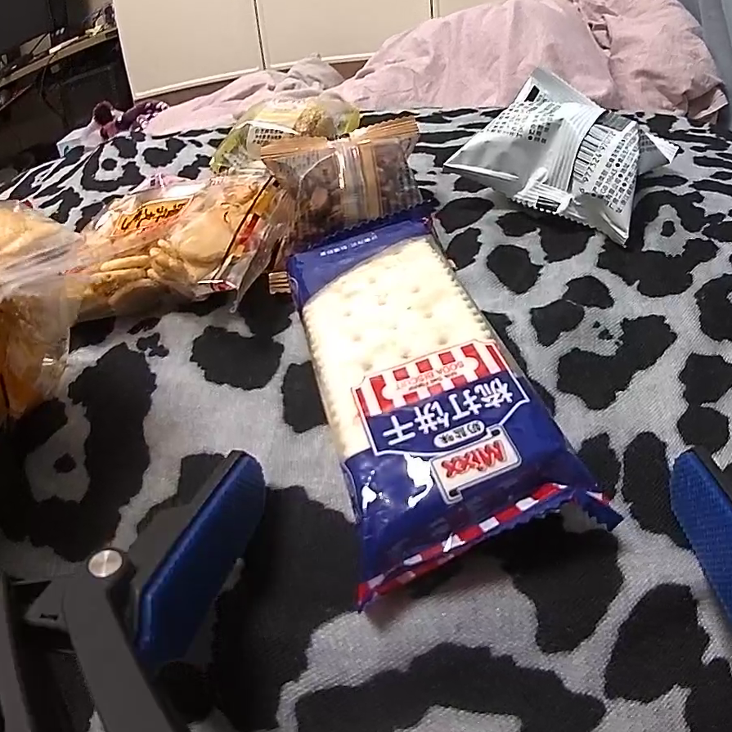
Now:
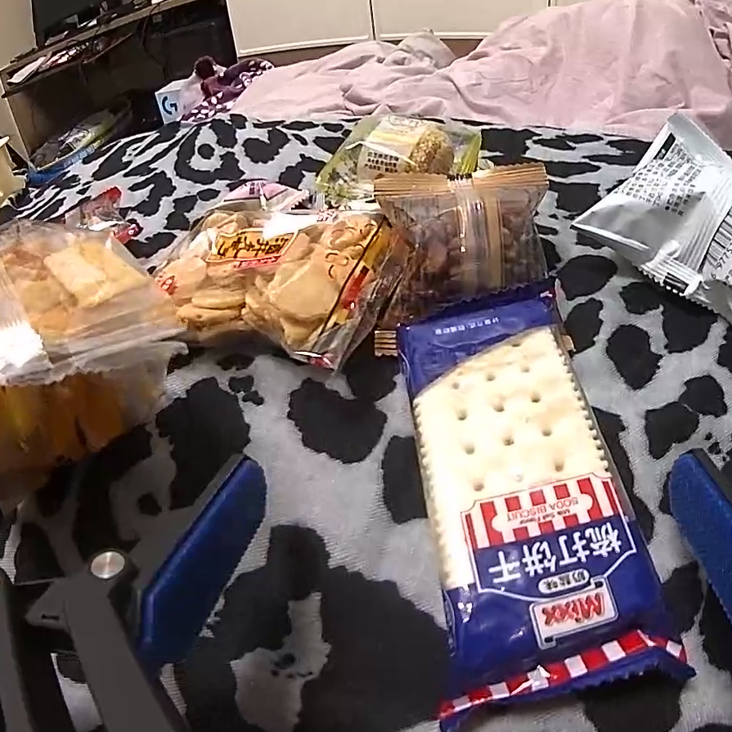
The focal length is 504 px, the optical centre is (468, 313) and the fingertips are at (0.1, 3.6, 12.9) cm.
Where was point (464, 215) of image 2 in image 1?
[341, 159]
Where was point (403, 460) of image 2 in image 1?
[302, 384]
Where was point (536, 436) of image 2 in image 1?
[419, 319]
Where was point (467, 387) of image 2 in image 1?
[351, 291]
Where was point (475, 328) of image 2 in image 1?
[356, 246]
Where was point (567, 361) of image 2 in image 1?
[444, 262]
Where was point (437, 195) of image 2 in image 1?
[317, 151]
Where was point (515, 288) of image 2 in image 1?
[393, 214]
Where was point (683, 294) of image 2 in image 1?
[556, 213]
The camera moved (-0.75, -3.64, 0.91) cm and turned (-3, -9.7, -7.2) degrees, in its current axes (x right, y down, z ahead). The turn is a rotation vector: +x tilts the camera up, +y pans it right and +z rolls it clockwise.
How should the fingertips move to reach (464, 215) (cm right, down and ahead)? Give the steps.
Same point in image 1: (341, 159)
Lens distortion: too large to triangulate
Depth by eye ~ 16.8 cm
Right of the camera = (x - centre x) * depth / focal length = (464 - 468) * 16.8 / 504 = -0.1 cm
Down from the camera = (y - centre y) * depth / focal length = (215 - 313) * 16.8 / 504 = -3.3 cm
Offset = (right, down, depth) - fingertips = (-0.1, -3.3, 16.8) - (0.1, 3.6, 12.9) = (-0.2, -6.9, 3.9) cm
Between the fingers? no
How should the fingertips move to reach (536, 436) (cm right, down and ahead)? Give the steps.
Same point in image 1: (419, 319)
Lens distortion: small
Without the rotation = (419, 319) rotated by (3, 9.7, 7.2) degrees = (506, 292)
Disparity in y = 292 - 436 = -144 px
Pixels from centre = 292 - 313 = -21 px
Depth = (focal length * move down - pixels from centre * move ahead) / disparity = (504 * (-3.64) - (-21) * 0.91) / (-144) = (-1834.56 - (-19.11)) / (-144) = -1815.45 / (-144) = 12.6 cm
Right of the camera ~ 1.8 cm
Down from the camera ~ 3.2 cm
Offset = (right, down, depth) - fingertips = (1.8, 3.2, 12.6) - (0.1, 3.6, 12.9) = (1.7, -0.4, -0.3) cm
Between the fingers? yes
